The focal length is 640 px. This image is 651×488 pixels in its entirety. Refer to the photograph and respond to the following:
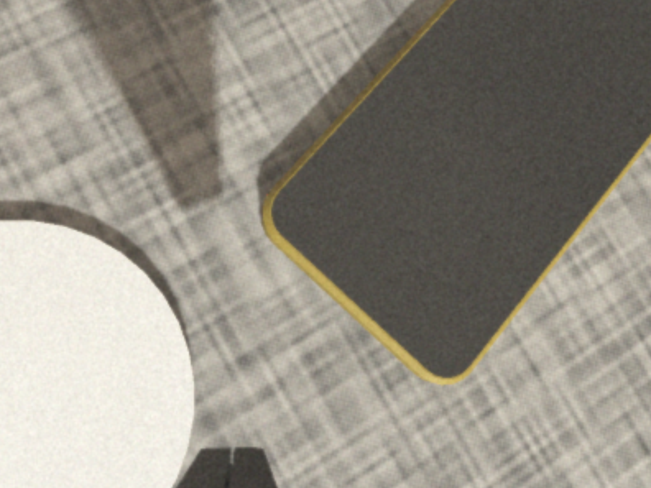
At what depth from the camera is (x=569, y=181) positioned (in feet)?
0.624

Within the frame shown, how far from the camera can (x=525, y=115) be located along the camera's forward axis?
18.9cm

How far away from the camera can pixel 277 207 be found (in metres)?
0.169

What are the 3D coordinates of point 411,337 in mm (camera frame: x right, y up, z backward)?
(22, -24, -175)

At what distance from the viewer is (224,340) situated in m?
0.171

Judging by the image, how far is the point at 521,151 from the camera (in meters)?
0.187

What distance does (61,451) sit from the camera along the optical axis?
155 mm

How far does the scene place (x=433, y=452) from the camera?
0.597 feet

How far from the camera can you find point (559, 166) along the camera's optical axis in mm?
190
